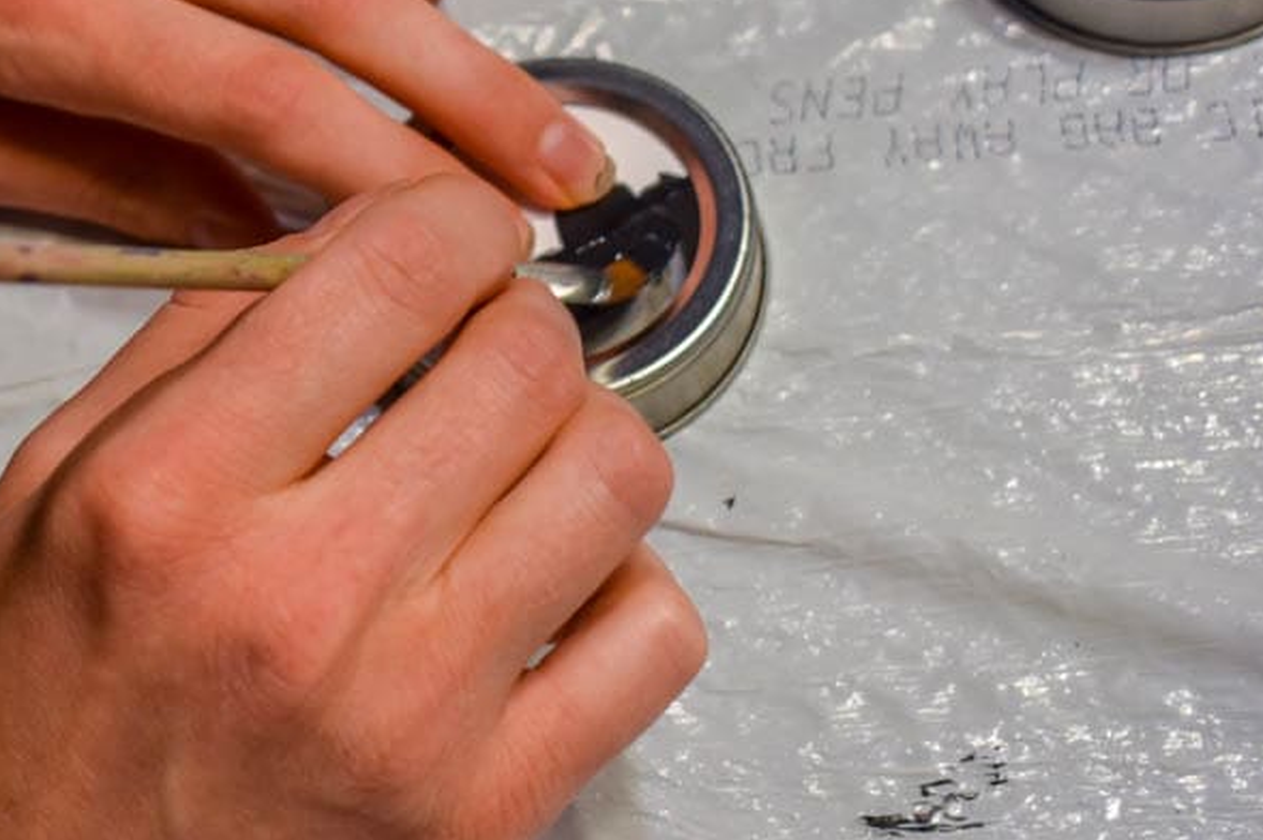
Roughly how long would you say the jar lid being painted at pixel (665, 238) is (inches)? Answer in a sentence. The maximum extent of the jar lid being painted at pixel (665, 238) is roughly 2.6 in.
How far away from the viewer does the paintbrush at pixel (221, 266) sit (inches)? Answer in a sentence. The depth of the paintbrush at pixel (221, 266) is 20.0 in.
